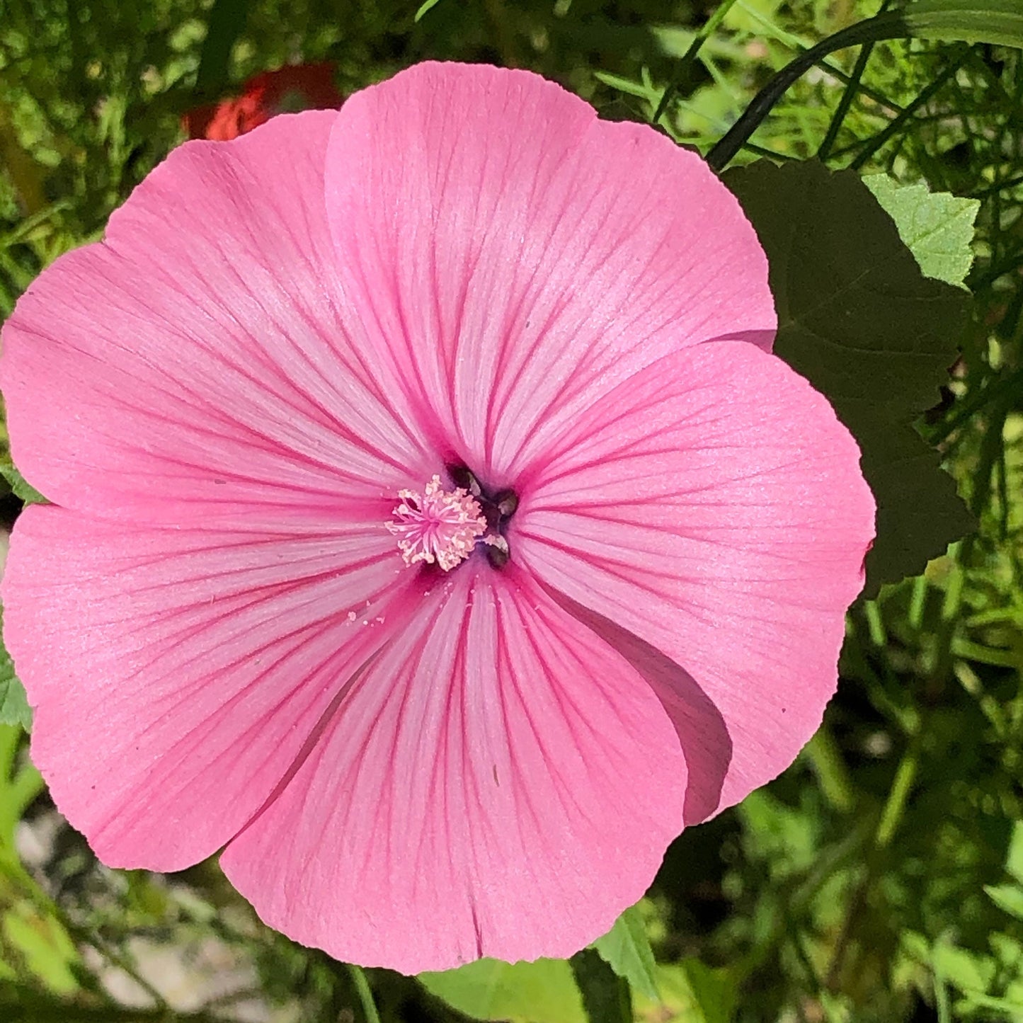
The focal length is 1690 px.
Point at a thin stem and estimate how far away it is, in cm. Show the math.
Position in the image: (793, 75)
Edges: (707, 154), (897, 11)
Apparent size = sqrt((897 - 707)^2 + (154 - 11)^2) = 238 px
Physical size: about 2.6 cm
Depth = focal length * physical size / apparent size = 1690 * 2.6 / 238 = 18.5 cm
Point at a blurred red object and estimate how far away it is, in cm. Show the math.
Position in the image: (265, 101)
Edges: (185, 130), (333, 77)
Apparent size = sqrt((333 - 185)^2 + (130 - 77)^2) = 157 px
Physical size: about 2.0 cm
Depth = focal length * physical size / apparent size = 1690 * 2.0 / 157 = 21.5 cm
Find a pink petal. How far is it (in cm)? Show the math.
Position in the image: (713, 538)
Edges: (643, 370), (799, 747)
Apparent size = sqrt((799 - 643)^2 + (747 - 370)^2) = 408 px
Physical size: about 3.6 cm
Depth = focal length * physical size / apparent size = 1690 * 3.6 / 408 = 14.9 cm
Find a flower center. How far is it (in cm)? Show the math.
Position in the image: (453, 521)
Edges: (388, 529), (514, 514)
Apparent size = sqrt((514 - 388)^2 + (529 - 514)^2) = 127 px
Physical size: about 1.3 cm
Depth = focal length * physical size / apparent size = 1690 * 1.3 / 127 = 17.3 cm
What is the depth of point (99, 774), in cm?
16.0
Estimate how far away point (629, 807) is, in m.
0.154
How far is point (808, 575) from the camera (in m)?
0.150
